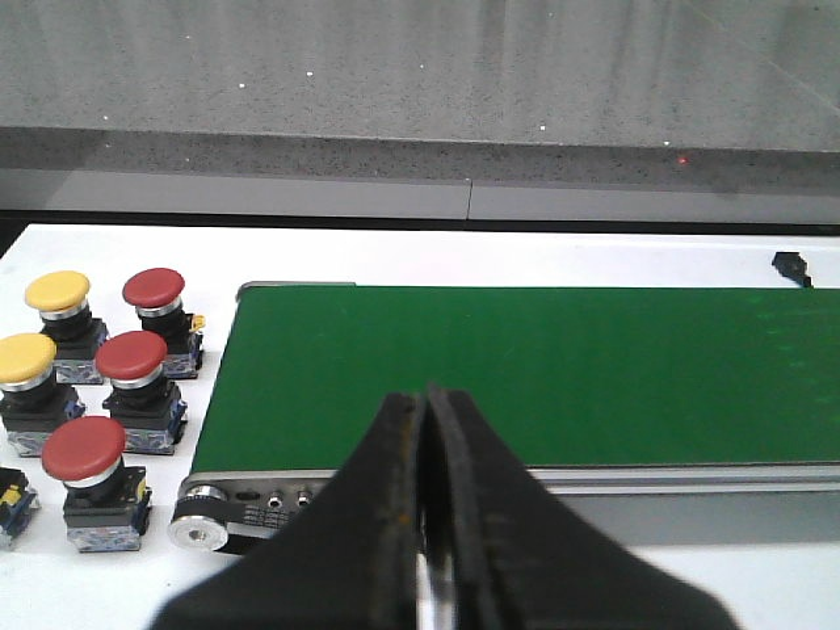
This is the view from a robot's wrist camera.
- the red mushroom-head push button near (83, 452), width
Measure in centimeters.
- 3.7 cm.
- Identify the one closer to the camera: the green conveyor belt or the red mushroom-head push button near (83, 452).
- The red mushroom-head push button.
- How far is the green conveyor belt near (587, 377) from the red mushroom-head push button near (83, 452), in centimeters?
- 27.0 cm.
